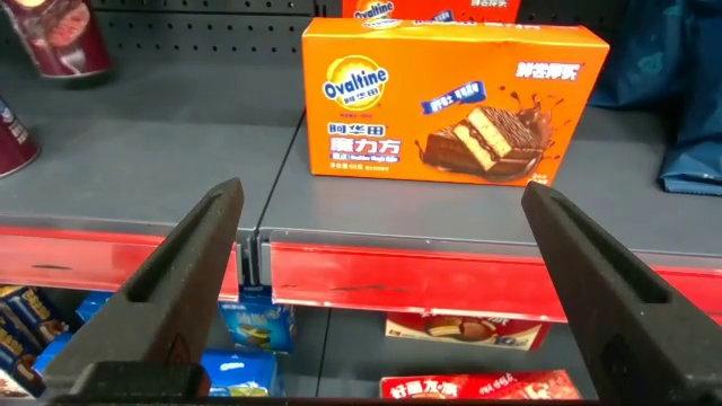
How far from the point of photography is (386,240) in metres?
0.24

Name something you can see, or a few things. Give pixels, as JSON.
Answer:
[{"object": "orange box", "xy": [451, 96]}]

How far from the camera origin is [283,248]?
0.783ft

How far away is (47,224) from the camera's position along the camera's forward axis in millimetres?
244

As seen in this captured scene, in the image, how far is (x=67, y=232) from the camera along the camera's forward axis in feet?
0.80

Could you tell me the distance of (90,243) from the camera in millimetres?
242

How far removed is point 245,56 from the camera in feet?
1.55
